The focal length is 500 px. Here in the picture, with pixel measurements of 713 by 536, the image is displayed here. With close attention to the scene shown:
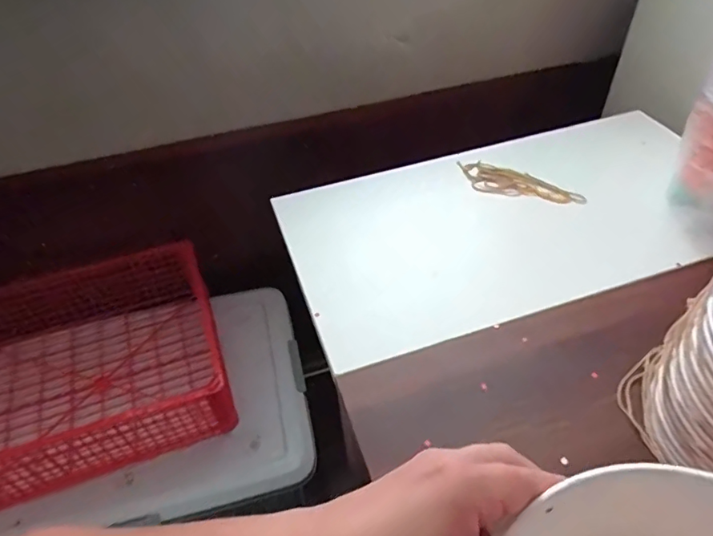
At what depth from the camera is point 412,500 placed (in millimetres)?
218

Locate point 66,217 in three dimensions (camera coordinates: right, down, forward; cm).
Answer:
(-47.5, -8.2, 82.1)

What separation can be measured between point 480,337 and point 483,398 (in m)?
0.068

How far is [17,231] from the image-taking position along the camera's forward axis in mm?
797

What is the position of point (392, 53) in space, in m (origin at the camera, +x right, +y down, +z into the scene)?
(0.073, -0.437, 1.022)

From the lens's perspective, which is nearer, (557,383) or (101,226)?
(557,383)

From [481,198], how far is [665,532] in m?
0.415

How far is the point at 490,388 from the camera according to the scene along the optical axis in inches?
17.23

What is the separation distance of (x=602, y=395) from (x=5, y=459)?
811 mm

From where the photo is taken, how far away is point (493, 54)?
1052 millimetres

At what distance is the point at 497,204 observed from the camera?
623 mm

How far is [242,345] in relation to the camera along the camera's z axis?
96.4 cm

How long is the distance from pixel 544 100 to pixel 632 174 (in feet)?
1.486

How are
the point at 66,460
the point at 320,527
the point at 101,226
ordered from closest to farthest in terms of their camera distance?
the point at 320,527, the point at 66,460, the point at 101,226

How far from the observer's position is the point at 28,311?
91.9 centimetres

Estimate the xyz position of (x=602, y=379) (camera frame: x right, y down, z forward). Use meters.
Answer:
(0.218, 0.099, 0.444)

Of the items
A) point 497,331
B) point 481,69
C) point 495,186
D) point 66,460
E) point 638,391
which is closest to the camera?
point 638,391

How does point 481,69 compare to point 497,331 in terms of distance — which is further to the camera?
point 481,69

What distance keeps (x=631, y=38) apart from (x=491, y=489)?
88.7 centimetres

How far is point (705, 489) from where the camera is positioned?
284 mm

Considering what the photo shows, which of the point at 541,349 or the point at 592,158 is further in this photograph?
the point at 592,158

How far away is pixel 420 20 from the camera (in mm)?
968

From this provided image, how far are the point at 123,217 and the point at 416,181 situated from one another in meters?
0.549
